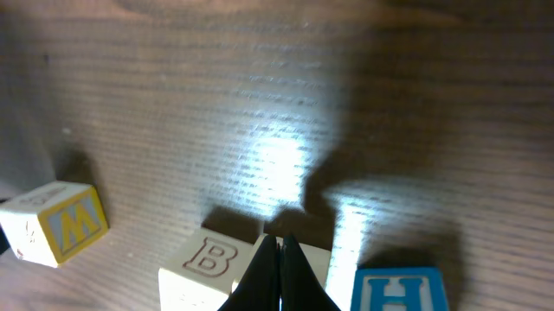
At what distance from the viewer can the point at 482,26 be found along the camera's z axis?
2.92 inches

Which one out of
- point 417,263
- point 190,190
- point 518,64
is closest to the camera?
point 518,64

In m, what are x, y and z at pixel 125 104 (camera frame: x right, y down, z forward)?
(-0.065, -0.022, 0.121)

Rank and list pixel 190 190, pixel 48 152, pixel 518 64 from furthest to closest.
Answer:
pixel 48 152, pixel 190 190, pixel 518 64

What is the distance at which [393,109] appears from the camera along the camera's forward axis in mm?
88

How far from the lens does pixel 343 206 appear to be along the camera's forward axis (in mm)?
105

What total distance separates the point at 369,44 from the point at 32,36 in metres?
0.145

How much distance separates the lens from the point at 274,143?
10.5 centimetres

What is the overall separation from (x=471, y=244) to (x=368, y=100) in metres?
0.061

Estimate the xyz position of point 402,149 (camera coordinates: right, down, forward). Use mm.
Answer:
(42, -2, 91)

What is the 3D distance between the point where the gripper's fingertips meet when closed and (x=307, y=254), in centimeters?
2.4

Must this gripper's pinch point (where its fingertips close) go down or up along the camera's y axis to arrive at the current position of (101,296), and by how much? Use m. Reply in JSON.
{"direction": "down", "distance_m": 0.060}

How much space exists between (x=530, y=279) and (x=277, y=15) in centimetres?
12.0

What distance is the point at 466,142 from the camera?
3.33 inches

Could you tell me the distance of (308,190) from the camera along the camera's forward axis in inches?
4.23

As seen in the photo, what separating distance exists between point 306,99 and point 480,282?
8.9 cm

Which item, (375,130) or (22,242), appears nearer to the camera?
(375,130)

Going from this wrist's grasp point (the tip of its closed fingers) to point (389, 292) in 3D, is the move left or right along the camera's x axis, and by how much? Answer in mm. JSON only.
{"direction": "right", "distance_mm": 40}

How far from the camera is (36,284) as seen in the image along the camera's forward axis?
20.9 cm

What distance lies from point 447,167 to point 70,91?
0.520ft

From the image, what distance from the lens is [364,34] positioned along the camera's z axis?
8.3cm

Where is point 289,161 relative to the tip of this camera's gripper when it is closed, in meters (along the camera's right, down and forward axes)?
(0.006, -0.032, 0.011)

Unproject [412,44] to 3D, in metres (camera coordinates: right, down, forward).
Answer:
(0.040, -0.032, 0.081)

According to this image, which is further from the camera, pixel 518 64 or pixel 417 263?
pixel 417 263

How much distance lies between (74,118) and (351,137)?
12.9 centimetres

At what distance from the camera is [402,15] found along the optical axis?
0.259 ft
